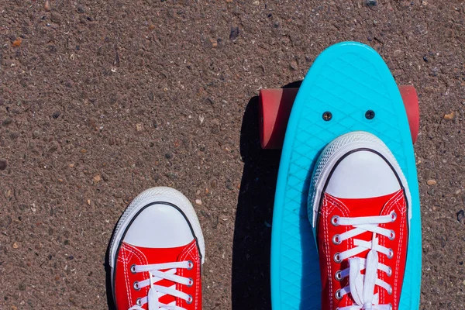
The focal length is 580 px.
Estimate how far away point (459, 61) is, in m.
0.63
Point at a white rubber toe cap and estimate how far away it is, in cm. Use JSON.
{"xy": [362, 177], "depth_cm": 57.3}
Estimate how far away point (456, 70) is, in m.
0.63
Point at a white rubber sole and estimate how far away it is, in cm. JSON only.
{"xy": [339, 153], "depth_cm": 56.5}
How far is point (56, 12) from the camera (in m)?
0.61
